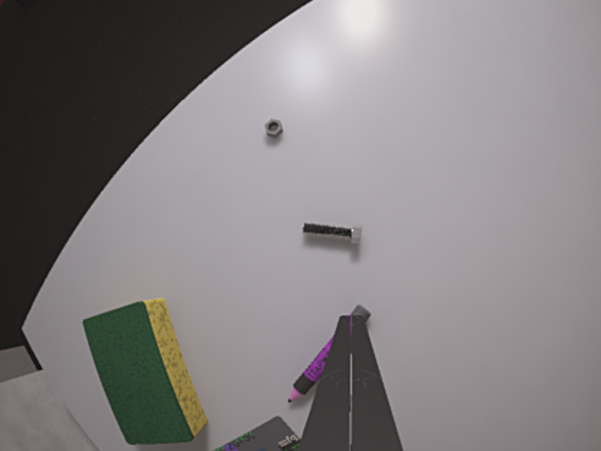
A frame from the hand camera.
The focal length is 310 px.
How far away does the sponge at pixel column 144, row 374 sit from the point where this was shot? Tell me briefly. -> About 19.0 cm from the camera.
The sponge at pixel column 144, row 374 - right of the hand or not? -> No.
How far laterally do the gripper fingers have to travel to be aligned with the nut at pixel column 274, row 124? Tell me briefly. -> Something like 6.3 cm left.
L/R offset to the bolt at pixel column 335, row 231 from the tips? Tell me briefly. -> About 1.2 cm left.
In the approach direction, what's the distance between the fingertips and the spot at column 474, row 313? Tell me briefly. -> It's 5.1 cm.
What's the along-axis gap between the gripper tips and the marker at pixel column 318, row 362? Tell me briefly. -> Around 2.1 cm to go.
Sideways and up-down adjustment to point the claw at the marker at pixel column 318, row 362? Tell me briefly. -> Slide 2.2 cm left and 6.7 cm down.
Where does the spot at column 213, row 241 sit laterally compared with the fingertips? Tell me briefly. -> Maybe 10.7 cm left.
